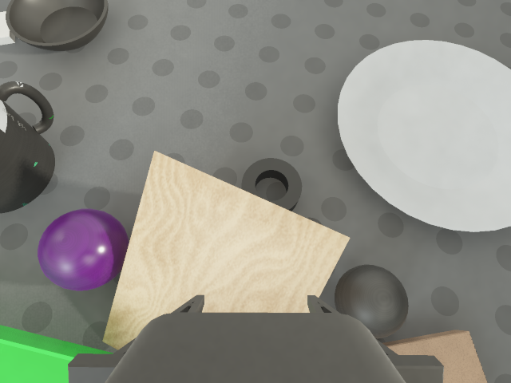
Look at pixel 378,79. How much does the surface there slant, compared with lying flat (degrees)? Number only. 23
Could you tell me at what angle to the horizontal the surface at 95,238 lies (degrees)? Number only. 36
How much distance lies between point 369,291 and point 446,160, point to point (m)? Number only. 0.186
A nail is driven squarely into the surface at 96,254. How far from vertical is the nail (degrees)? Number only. 43
